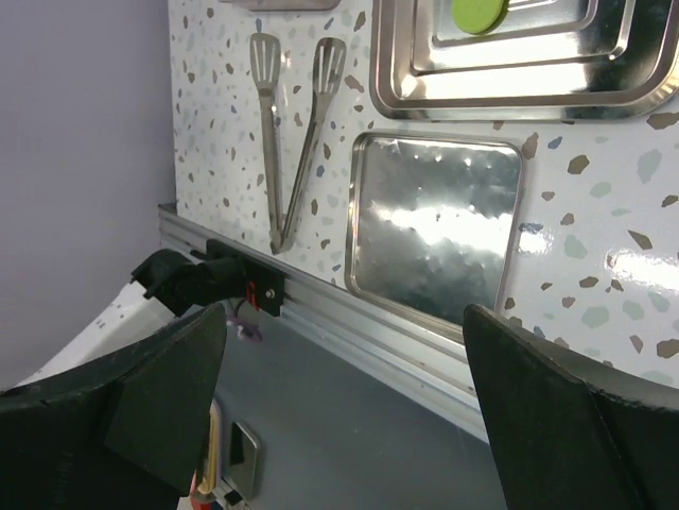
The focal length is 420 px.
**Question:** From the camera's view, if a tape measure were pulled out from the gripper to reach the green cookie, which way would it extend, right or left?
**Answer:** right

**Question:** In normalised coordinates running from -1 at the left edge to +1 at the right edge, is the green cookie's horizontal coordinate negative or positive?
**Answer:** positive

